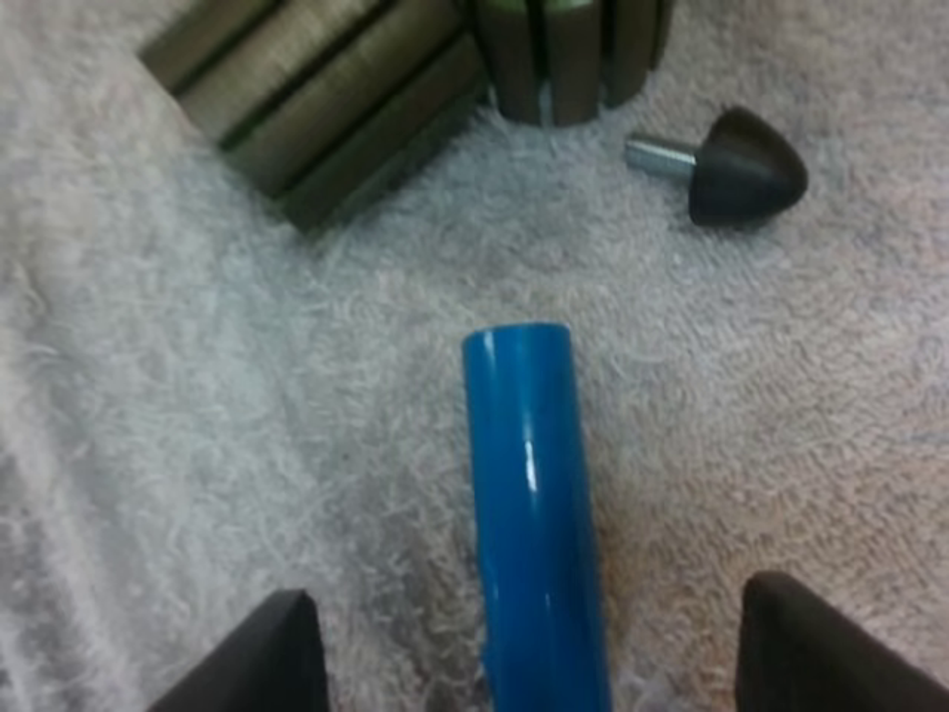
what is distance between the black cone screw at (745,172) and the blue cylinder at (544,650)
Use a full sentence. The distance of the black cone screw at (745,172) from the blue cylinder at (544,650) is about 7.9 cm.
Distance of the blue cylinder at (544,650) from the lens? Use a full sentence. The range from the camera to the blue cylinder at (544,650) is 13.1 cm.
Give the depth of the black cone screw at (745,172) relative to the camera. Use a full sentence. The distance from the camera to the black cone screw at (745,172) is 14.2 cm.
